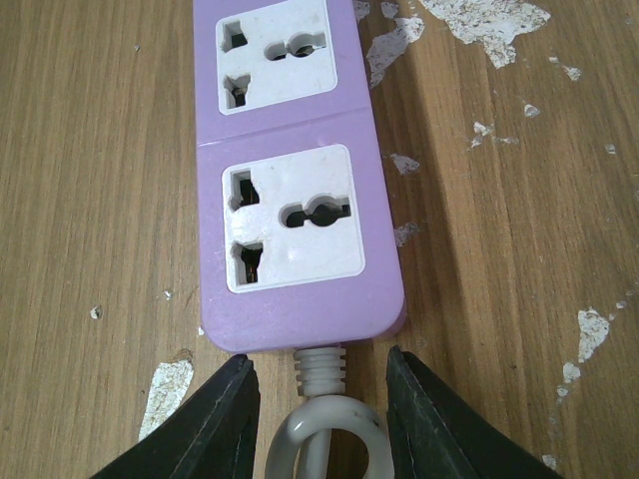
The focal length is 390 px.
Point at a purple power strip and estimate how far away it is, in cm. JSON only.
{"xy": [355, 306], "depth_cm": 8.6}
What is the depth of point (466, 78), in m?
0.128
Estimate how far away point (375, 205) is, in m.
0.091
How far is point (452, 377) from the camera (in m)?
0.107
